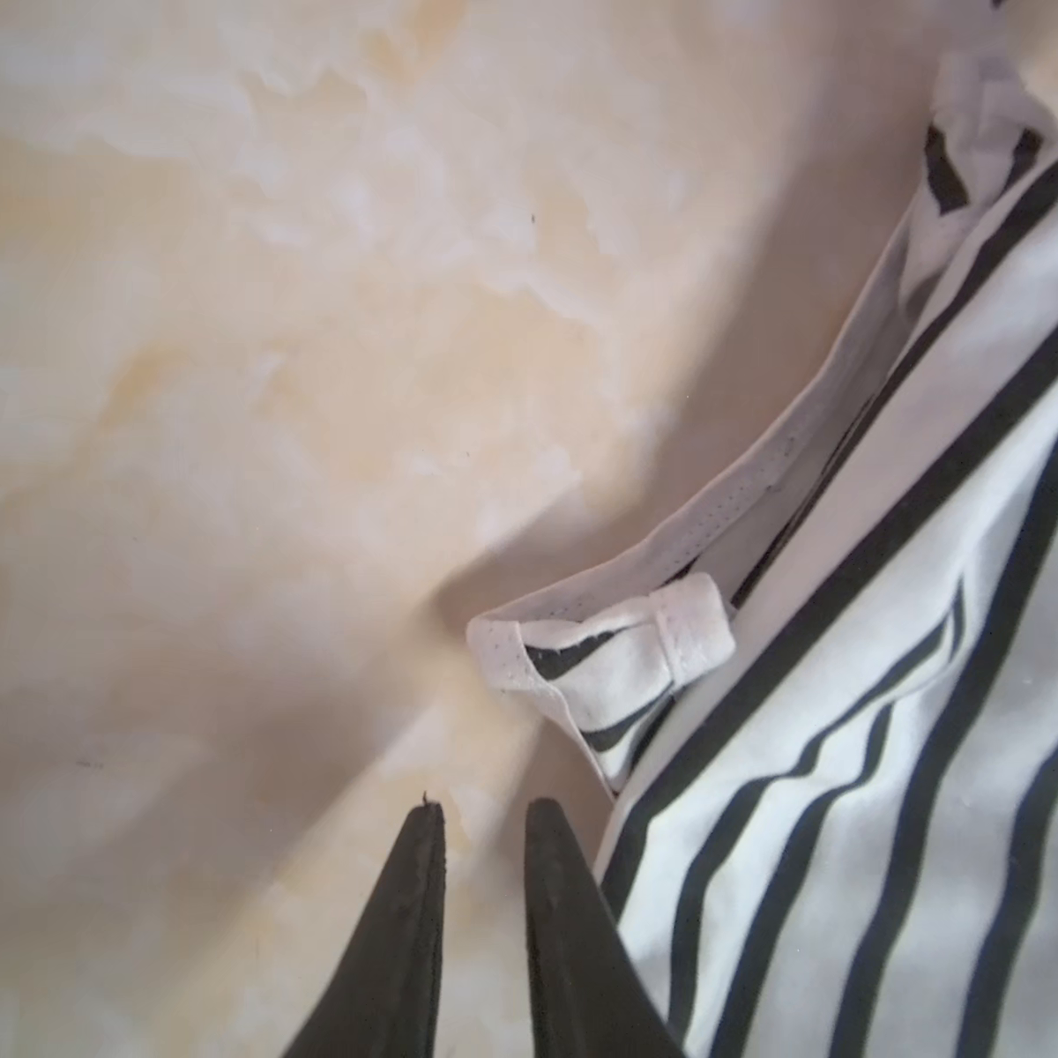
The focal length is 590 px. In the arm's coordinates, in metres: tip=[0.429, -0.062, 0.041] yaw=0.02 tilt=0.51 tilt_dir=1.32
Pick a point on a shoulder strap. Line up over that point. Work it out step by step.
Shoulder strap: pixel (605, 641)
Spot straight below the gripper: (448, 769)
Error right in the image ≈ 0.027 m
Error up in the image ≈ 0.028 m
Image right, in the arm's axes = (cos(yaw), sin(yaw)) = (cos(0.02), sin(0.02)) = (1.000, 0.020)
Image up, in the arm's axes = (-sin(yaw), cos(yaw)) = (-0.020, 1.000)
Move = error right × image right + error up × image up = 0.027 × (1.000, 0.020) + 0.028 × (-0.020, 1.000) = (0.026, 0.029) m
Goal = tip + move = (0.429, -0.062) + (0.026, 0.029) = (0.455, -0.033) m
Distance to move = √(0.026² + 0.029²) = 0.039 m
Lined up to begin with (within 0.02 m)? 0.039 ≥ 0.02, so no
